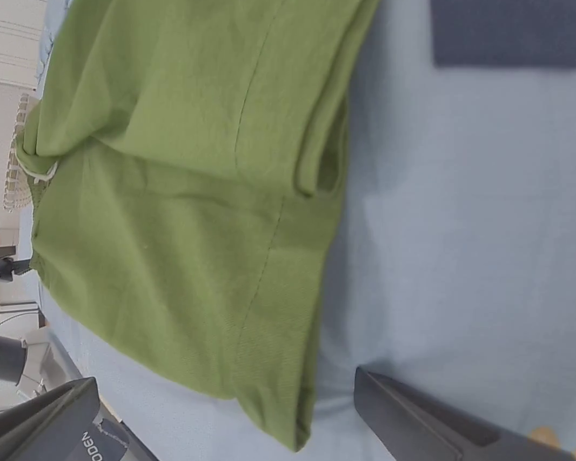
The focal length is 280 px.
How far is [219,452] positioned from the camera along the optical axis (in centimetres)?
11.2

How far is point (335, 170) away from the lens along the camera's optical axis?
0.263ft

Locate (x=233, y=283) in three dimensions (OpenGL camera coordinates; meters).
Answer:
(-0.019, -0.019, -0.097)

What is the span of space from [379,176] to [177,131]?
2.81 inches

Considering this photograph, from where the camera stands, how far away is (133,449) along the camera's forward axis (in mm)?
180

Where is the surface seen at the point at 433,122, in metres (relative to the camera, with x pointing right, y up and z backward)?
(0.042, 0.030, -0.076)

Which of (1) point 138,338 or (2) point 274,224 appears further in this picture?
(1) point 138,338

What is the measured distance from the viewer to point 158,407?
0.143 meters

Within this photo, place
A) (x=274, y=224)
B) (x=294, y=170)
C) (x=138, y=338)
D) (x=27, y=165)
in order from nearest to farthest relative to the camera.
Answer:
1. (x=294, y=170)
2. (x=274, y=224)
3. (x=138, y=338)
4. (x=27, y=165)

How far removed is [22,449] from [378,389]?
0.091 metres

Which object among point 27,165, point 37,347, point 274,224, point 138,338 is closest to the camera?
point 274,224

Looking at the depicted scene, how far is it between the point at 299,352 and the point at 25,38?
2.279 metres

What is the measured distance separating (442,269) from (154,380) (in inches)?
6.48

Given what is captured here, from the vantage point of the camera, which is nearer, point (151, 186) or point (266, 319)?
point (266, 319)

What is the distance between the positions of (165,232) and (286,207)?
7.0 cm

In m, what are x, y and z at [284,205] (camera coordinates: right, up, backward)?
(-0.001, 0.009, -0.098)

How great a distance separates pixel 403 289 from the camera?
0.256 ft

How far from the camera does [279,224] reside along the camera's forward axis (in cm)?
9.7

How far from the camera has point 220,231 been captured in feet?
0.354

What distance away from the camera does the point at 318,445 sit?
86 mm

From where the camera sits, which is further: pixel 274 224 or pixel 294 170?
pixel 274 224

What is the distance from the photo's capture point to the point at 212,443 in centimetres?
11.5

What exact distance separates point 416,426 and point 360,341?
2.9 centimetres
